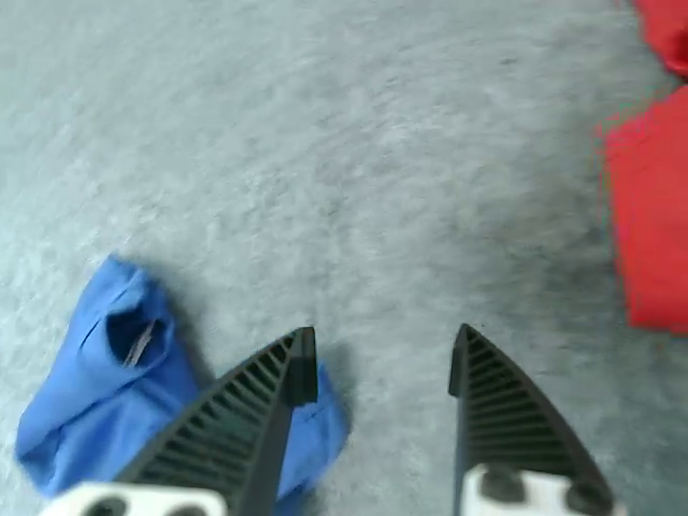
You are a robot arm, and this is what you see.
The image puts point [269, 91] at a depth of 0.311 meters.
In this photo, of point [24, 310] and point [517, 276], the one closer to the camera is point [517, 276].
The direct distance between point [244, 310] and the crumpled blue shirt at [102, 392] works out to 0.082 meters.
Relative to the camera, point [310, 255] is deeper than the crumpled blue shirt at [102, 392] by 0.040 meters.
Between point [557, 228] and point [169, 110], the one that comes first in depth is point [557, 228].
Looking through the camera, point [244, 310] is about 0.280 meters away.
